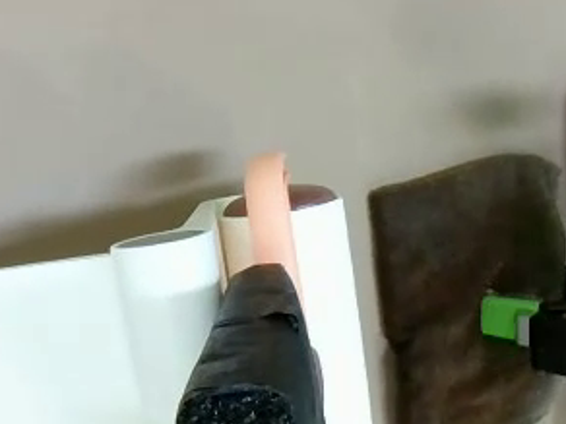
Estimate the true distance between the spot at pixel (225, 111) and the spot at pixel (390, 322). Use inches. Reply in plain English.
Best guess: 5.1 inches.

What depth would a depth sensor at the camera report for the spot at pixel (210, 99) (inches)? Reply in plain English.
10.8 inches.

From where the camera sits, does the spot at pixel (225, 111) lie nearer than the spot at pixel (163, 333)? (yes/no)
no

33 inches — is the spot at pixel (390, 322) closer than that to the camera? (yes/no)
yes

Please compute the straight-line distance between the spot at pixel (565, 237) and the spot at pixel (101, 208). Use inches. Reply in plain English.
approx 11.8 inches

